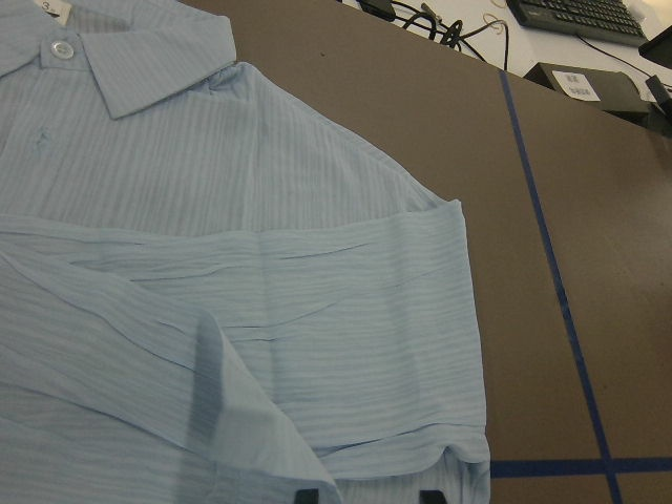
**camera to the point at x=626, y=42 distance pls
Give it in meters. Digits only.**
1.040

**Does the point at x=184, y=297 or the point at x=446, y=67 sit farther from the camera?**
point at x=446, y=67

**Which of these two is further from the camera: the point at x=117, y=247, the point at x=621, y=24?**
point at x=621, y=24

